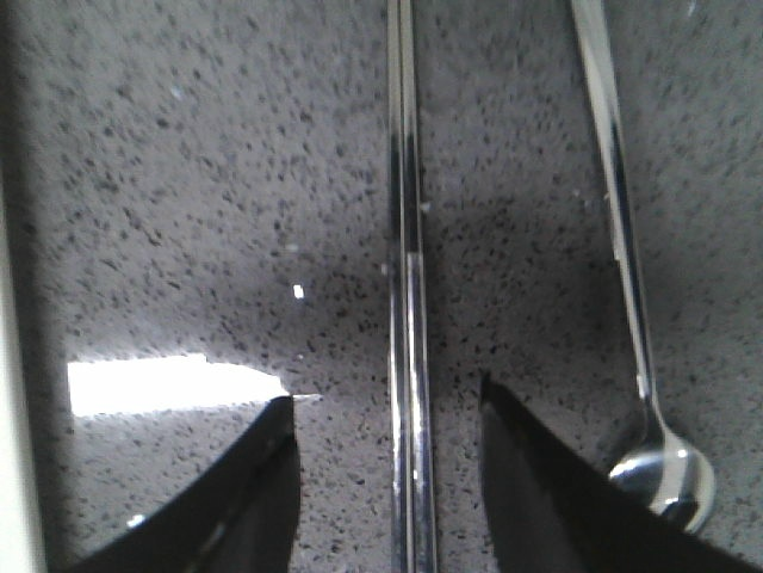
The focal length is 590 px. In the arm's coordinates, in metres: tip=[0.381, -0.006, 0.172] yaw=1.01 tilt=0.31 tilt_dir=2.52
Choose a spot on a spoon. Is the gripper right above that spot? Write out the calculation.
Spoon: pixel (663, 472)
Spot straight below the gripper: (386, 367)
Offset right in the picture ≈ 0.084 m
Offset up in the picture ≈ -0.034 m
Picture right, in the arm's axes = (cos(yaw), sin(yaw)) = (cos(1.01), sin(1.01)) = (0.532, 0.847)
Picture up, in the arm's axes = (-sin(yaw), cos(yaw)) = (-0.847, 0.532)
Move = offset right × picture right + offset up × picture up = 0.084 × (0.532, 0.847) + (-0.034) × (-0.847, 0.532) = (0.073, 0.053) m
New position = tip + move = (0.381, -0.006) + (0.073, 0.053) = (0.454, 0.047) m
Distance to move = √(0.073² + 0.053²) = 0.090 m
Lined up (within 0.02 m)? 0.090 ≥ 0.02, so no
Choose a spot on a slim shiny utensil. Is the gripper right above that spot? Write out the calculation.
Slim shiny utensil: pixel (414, 531)
Spot straight below the gripper: (386, 367)
Offset right in the picture ≈ 0.007 m
Offset up in the picture ≈ -0.051 m
Picture right, in the arm's axes = (cos(yaw), sin(yaw)) = (cos(1.01), sin(1.01)) = (0.532, 0.847)
Picture up, in the arm's axes = (-sin(yaw), cos(yaw)) = (-0.847, 0.532)
Move = offset right × picture right + offset up × picture up = 0.007 × (0.532, 0.847) + (-0.051) × (-0.847, 0.532) = (0.047, -0.021) m
New position = tip + move = (0.381, -0.006) + (0.047, -0.021) = (0.428, -0.027) m
Distance to move = √(0.047² + (-0.021)²) = 0.051 m
Lined up (within 0.02 m)? 0.051 ≥ 0.02, so no
